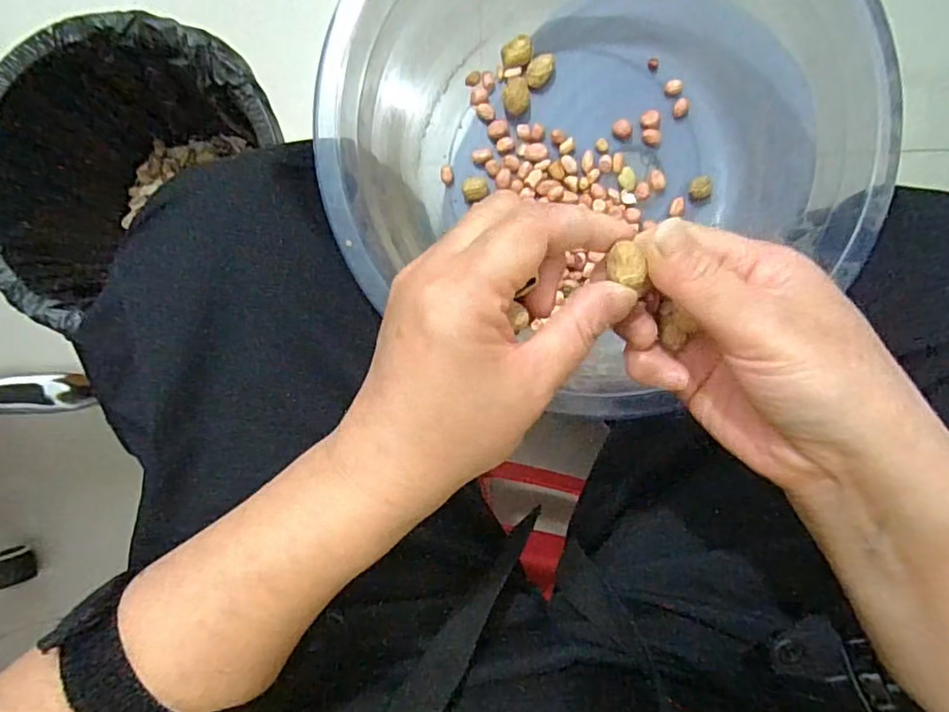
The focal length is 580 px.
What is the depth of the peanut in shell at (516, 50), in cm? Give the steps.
Opposite edges: (517, 36), (517, 67)
Real size ≈ 2.2 cm
Size in the image = 67 − 36 = 31 px
Distance from the camera = focal length × real size / size in the image = 580 × 2.2 / 31 = 41.2 cm
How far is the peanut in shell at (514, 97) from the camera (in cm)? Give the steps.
Opposite edges: (516, 76), (516, 119)
Real size ≈ 3.1 cm
Size in the image = 119 − 76 = 43 px
Distance from the camera = focal length × real size / size in the image = 580 × 3.1 / 43 = 41.8 cm
